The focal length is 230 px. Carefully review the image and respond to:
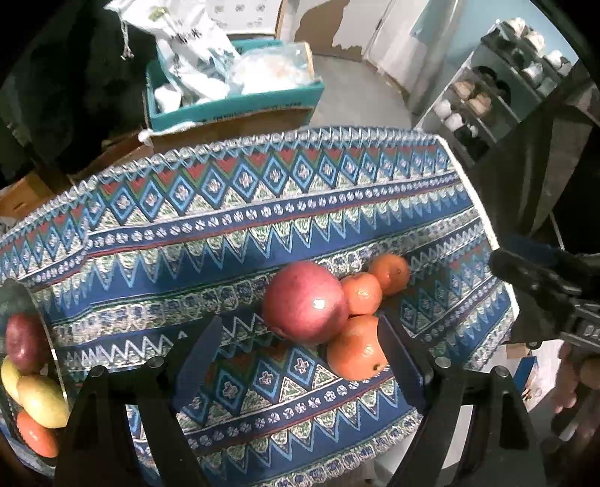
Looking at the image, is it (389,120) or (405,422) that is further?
(389,120)

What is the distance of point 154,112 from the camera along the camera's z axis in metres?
0.281

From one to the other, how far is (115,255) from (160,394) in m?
0.186

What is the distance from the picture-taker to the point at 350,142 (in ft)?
0.975

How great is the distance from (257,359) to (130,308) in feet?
0.426

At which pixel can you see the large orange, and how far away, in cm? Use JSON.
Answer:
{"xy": [354, 350], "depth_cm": 17.0}

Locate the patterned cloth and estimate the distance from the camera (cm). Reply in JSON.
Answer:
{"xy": [240, 232], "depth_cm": 23.5}

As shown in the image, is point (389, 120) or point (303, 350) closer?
point (303, 350)

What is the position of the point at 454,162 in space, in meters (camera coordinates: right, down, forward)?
(0.307, -0.178, 0.351)

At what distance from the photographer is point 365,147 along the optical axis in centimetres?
30.6

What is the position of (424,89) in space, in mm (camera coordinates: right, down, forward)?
(744, -966, 952)

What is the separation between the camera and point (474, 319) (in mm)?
264

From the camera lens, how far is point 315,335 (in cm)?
16.8

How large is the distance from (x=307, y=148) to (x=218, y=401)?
0.976 ft

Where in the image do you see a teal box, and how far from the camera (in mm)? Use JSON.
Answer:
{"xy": [240, 101], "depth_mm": 333}

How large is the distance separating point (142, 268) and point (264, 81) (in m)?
0.405

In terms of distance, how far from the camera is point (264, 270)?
23.1 centimetres

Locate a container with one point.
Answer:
(15, 300)

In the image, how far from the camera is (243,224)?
239 millimetres

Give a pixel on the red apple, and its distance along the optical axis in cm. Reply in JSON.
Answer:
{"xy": [306, 302], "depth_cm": 16.2}

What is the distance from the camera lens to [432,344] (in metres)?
0.237
